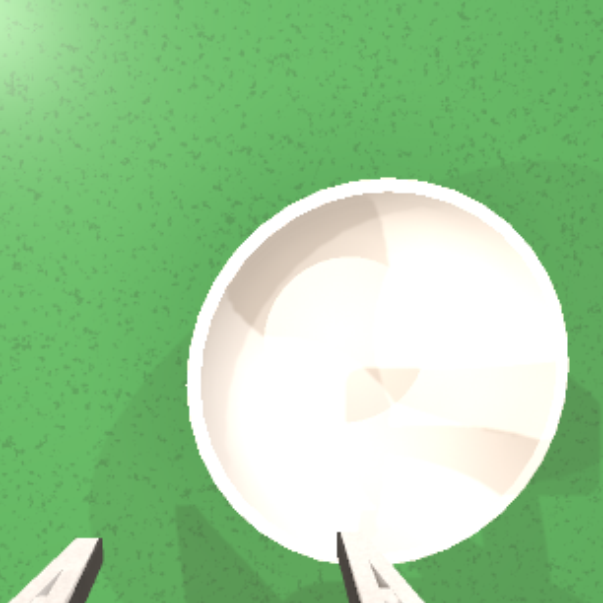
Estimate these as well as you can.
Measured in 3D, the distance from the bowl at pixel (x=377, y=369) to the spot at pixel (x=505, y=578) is 8 centimetres.
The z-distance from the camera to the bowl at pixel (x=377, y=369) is 19 centimetres.
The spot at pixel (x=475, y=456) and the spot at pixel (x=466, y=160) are 8 centimetres apart.
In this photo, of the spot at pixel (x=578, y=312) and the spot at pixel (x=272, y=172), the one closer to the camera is the spot at pixel (x=272, y=172).
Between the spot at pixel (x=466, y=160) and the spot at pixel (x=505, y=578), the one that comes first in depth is the spot at pixel (x=466, y=160).
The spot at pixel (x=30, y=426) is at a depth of 17 centimetres.
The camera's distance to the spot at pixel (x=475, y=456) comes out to 17 centimetres.
